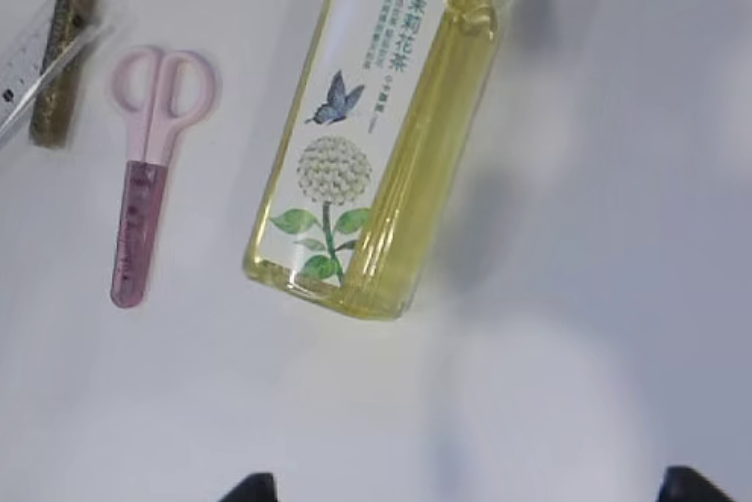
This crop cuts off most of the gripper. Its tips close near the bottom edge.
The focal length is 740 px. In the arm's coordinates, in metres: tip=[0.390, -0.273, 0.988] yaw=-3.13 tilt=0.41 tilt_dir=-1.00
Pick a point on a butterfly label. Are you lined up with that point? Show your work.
Butterfly label: at (357, 90)
Spot straight below the gripper: (559, 358)
Offset right in the picture: about -0.070 m
Offset up in the picture: about 0.102 m
Picture right, in the arm's axes = (cos(yaw), sin(yaw)) = (cos(-3.13), sin(-3.13)) = (-1.000, -0.012)
Picture up, in the arm's axes = (-sin(yaw), cos(yaw)) = (0.012, -1.000)
Move = offset right * picture right + offset up * picture up = -0.070 * (-1.000, -0.012) + 0.102 * (0.012, -1.000) = (0.071, -0.101) m
New position = tip + move = (0.390, -0.273) + (0.071, -0.101) = (0.461, -0.374) m
Distance to move = sqrt(0.071^2 + (-0.101)^2) = 0.123 m
Lined up (within 0.02 m)? 0.123 >= 0.02, so no
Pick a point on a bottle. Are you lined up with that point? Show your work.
Bottle: at (394, 75)
Spot straight below the gripper: (559, 358)
Offset right in the picture: about -0.056 m
Offset up in the picture: about 0.107 m
Picture right, in the arm's axes = (cos(yaw), sin(yaw)) = (cos(-3.13), sin(-3.13)) = (-1.000, -0.012)
Picture up, in the arm's axes = (-sin(yaw), cos(yaw)) = (0.012, -1.000)
Move = offset right * picture right + offset up * picture up = -0.056 * (-1.000, -0.012) + 0.107 * (0.012, -1.000) = (0.057, -0.106) m
New position = tip + move = (0.390, -0.273) + (0.057, -0.106) = (0.447, -0.379) m
Distance to move = sqrt(0.057^2 + (-0.106)^2) = 0.120 m
Lined up (within 0.02 m)? 0.120 >= 0.02, so no
